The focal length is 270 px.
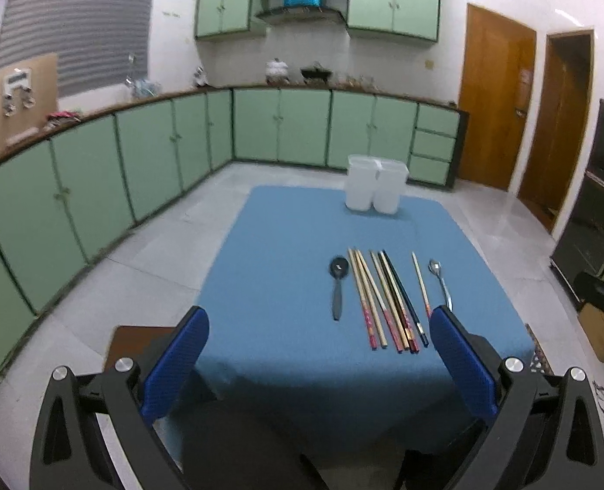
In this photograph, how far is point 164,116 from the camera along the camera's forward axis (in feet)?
4.74

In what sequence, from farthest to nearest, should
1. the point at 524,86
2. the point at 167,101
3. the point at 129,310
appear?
the point at 524,86 → the point at 167,101 → the point at 129,310

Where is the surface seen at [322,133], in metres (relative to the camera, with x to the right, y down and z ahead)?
(0.173, -0.988, 2.229)

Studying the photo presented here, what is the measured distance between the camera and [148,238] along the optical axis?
1437mm

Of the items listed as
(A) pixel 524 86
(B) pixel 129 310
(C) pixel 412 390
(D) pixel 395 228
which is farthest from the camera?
(A) pixel 524 86

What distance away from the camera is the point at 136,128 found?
125.4cm

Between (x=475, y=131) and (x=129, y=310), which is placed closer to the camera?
(x=129, y=310)

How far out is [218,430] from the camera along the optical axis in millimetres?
252

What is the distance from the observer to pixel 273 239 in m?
0.56

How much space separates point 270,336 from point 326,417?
0.473 feet

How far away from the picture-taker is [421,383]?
0.31m

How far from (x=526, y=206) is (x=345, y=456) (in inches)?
119.71

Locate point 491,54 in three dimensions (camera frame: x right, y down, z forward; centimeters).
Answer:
(192.6, -197.8, 170.4)

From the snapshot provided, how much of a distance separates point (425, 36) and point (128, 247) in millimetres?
2707

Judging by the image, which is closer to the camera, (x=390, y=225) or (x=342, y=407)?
(x=342, y=407)

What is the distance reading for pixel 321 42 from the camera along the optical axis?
2.17m

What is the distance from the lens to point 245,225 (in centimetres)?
60.7

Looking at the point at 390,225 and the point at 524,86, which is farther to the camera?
the point at 524,86

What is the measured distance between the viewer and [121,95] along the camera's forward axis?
148.5cm

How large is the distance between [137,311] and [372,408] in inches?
41.21

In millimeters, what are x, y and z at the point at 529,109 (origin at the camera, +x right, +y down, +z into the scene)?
(2481, -1481, 1857)

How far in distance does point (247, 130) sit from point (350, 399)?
8.260ft

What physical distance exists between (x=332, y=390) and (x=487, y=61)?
123.99 inches
